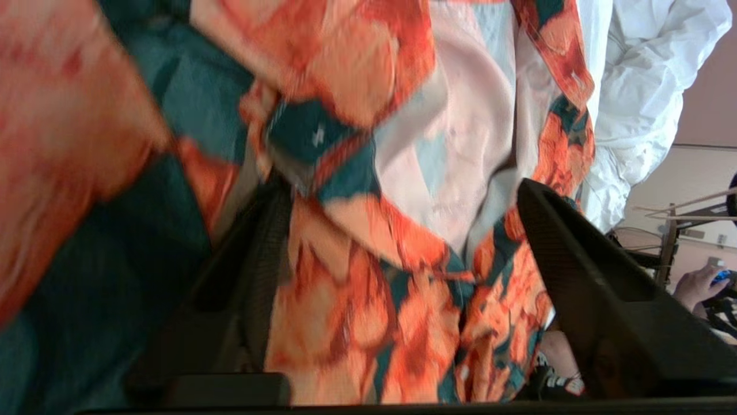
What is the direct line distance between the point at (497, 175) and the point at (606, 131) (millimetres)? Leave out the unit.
916
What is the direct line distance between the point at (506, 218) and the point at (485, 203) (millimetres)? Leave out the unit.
22
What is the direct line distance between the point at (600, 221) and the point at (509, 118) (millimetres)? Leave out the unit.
1053
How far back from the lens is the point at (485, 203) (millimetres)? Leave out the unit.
279
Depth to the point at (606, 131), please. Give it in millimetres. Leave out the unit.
996
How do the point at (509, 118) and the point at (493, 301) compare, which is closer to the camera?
point at (509, 118)
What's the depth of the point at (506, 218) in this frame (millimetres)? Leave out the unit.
285
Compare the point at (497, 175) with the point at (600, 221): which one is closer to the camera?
point at (497, 175)
